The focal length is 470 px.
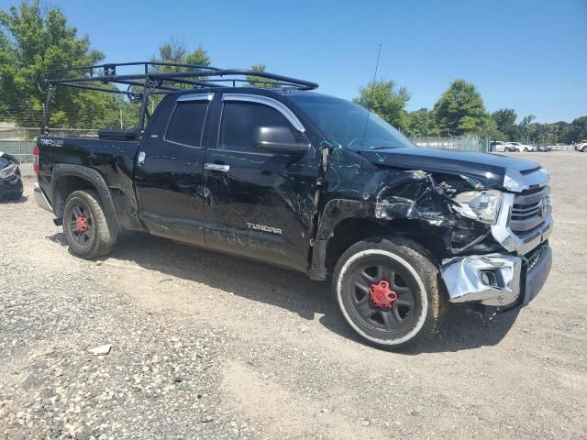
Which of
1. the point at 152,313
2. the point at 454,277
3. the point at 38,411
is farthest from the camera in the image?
the point at 152,313

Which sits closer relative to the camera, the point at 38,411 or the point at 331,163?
the point at 38,411

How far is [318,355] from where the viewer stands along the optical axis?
142 inches

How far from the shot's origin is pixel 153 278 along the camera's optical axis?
523 cm

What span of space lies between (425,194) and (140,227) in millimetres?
3271

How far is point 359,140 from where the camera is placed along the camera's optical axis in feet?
13.8

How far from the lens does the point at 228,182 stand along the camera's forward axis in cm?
428

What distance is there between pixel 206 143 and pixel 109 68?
240cm

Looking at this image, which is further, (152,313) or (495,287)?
(152,313)

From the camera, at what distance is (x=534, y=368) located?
3.46 m

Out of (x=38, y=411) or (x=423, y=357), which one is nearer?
(x=38, y=411)

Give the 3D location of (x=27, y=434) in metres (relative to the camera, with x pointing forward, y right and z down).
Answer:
(2.62, -1.47, 1.18)

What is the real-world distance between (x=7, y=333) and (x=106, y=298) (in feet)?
3.15

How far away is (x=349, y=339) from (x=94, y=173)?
11.5ft

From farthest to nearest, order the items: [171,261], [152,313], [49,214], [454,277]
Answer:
[49,214] > [171,261] > [152,313] > [454,277]

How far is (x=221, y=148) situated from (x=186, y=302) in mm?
1503

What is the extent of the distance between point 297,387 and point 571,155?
173 ft

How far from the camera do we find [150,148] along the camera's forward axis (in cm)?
491

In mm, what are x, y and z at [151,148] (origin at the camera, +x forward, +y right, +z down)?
(4906, -1466, -745)

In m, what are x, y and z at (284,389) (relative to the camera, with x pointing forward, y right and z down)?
(3.14, -0.06, 1.12)

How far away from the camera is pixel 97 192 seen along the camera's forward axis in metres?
5.69

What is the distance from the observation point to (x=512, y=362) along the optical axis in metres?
3.54

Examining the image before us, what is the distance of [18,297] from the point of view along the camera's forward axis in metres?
4.46
